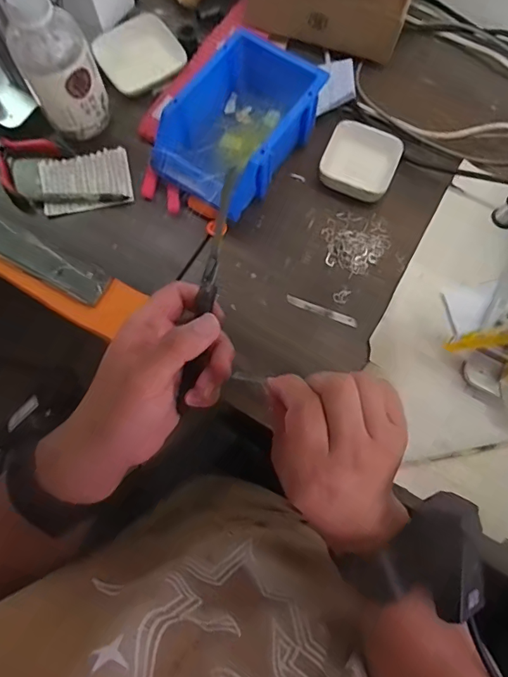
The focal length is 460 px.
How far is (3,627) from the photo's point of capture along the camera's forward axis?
0.254 m

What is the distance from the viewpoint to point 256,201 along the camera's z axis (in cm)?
54.5

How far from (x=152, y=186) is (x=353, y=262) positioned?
252 mm

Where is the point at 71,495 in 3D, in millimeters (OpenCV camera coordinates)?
(-123, 106, 312)

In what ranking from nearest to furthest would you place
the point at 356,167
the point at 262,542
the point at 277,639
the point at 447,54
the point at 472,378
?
the point at 277,639
the point at 262,542
the point at 472,378
the point at 356,167
the point at 447,54

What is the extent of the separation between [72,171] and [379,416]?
47.4 centimetres

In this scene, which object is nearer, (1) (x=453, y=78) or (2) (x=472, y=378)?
(2) (x=472, y=378)

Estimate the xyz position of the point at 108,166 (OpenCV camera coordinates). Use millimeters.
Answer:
(-175, -207, 557)

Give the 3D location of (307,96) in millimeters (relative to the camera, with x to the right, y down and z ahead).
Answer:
(58, -261, 497)

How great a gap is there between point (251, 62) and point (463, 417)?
46.6 centimetres

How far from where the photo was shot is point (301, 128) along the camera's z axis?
0.527 metres

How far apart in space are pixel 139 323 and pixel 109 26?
0.496m

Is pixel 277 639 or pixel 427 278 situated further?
pixel 427 278

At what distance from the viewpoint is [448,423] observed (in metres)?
0.477

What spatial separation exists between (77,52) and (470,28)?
499 millimetres

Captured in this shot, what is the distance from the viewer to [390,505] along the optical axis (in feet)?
1.038

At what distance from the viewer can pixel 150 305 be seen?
32.7 centimetres

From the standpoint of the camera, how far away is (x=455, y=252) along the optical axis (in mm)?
526

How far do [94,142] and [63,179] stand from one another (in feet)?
0.240

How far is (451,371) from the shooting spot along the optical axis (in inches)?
19.18

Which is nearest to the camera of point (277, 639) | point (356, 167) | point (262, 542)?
point (277, 639)

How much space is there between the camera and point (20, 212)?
542 millimetres

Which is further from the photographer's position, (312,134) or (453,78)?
(453,78)
